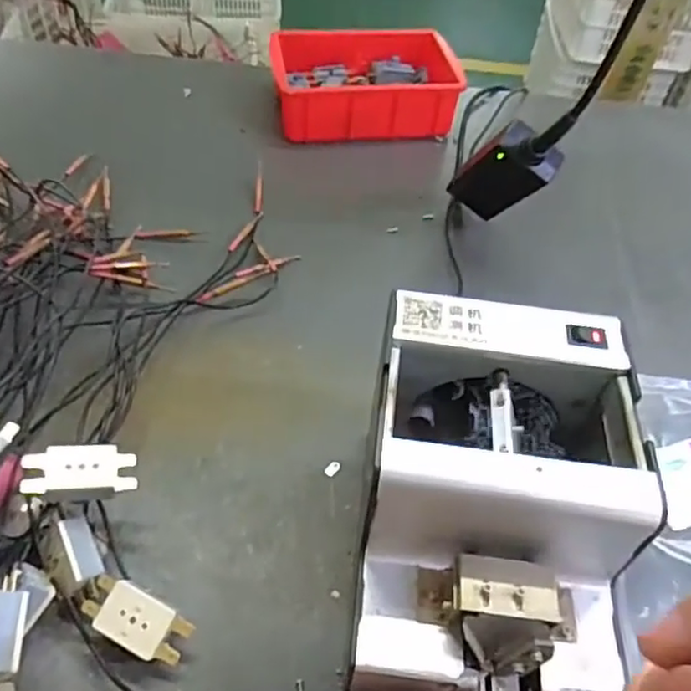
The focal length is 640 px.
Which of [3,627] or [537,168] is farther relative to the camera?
[537,168]

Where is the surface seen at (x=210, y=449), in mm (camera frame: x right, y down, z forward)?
(-94, 73, 447)

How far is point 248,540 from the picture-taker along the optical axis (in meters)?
0.405

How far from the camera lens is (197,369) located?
487 mm

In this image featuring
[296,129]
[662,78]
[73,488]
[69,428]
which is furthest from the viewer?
[662,78]

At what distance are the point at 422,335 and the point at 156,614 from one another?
208mm

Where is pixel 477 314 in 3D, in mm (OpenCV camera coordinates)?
(71, -17, 343)

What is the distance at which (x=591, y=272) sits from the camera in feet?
1.945

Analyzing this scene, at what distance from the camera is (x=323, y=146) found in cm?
69.8

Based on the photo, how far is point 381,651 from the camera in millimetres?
291

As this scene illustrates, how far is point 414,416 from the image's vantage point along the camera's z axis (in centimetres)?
38.6

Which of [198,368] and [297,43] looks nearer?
[198,368]

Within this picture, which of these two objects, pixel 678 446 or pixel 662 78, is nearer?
pixel 678 446

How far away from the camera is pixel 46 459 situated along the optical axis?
36.1cm

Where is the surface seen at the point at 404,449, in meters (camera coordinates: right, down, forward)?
(0.026, 0.047, 0.286)

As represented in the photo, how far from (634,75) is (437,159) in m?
0.548

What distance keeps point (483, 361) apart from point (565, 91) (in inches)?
68.06

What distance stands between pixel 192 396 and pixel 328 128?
34.9 cm

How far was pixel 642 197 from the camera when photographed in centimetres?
66.2

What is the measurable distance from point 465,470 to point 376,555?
0.072 m

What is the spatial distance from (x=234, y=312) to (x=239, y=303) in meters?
0.010

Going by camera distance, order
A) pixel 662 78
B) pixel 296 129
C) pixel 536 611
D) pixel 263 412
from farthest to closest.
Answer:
pixel 662 78
pixel 296 129
pixel 263 412
pixel 536 611

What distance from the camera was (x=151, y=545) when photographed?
0.398 m
